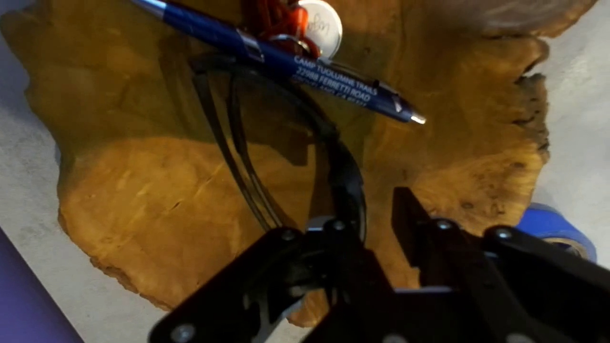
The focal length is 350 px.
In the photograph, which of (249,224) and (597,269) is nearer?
(597,269)

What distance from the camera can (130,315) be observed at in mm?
270

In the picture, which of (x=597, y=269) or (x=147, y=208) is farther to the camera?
(x=147, y=208)

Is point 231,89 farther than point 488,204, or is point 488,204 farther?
point 488,204

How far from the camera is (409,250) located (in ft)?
0.47

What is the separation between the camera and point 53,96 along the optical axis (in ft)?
0.50

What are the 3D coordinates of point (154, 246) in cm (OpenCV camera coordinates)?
(-8.6, 4.2, 19.8)

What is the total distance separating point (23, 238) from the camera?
226 mm

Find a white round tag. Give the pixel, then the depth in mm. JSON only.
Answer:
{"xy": [323, 28], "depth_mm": 164}

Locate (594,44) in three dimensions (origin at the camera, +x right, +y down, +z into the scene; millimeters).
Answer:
(158, -71, 193)

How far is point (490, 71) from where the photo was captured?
15.3cm

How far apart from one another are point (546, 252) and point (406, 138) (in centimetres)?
9.6

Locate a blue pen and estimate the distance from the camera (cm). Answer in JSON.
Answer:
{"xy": [281, 59], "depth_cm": 15.4}

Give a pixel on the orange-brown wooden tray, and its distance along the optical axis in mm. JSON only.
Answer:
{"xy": [143, 200], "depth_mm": 187}

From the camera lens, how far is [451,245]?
0.11 m

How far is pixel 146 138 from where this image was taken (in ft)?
0.58

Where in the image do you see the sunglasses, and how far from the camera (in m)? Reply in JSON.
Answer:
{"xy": [345, 171], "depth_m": 0.170}

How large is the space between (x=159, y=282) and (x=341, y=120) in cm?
13.9

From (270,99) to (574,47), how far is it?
0.17m

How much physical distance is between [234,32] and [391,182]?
0.12m

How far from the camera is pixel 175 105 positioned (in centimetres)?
17.7
